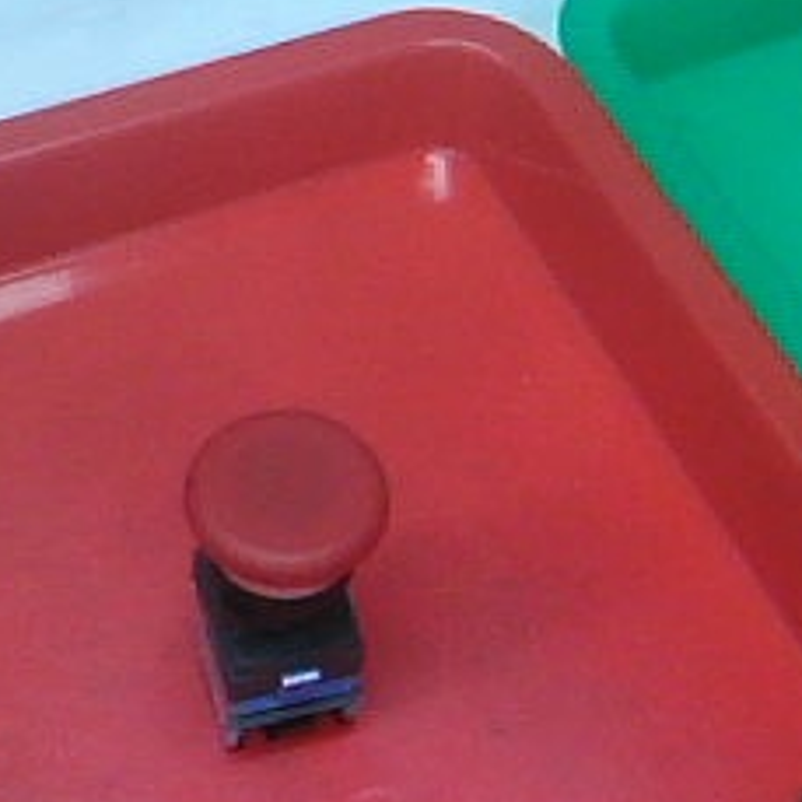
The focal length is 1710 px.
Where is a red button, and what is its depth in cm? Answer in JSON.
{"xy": [285, 492], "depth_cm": 31.5}
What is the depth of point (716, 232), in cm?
42.2
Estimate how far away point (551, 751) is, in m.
0.372
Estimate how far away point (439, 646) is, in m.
0.384
